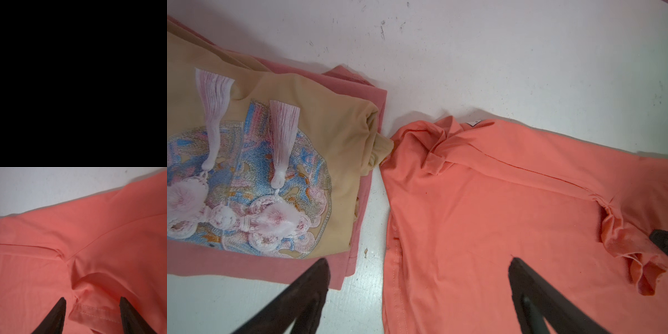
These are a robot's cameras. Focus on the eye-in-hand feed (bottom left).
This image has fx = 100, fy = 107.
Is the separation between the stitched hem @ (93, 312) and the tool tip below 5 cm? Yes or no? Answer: yes
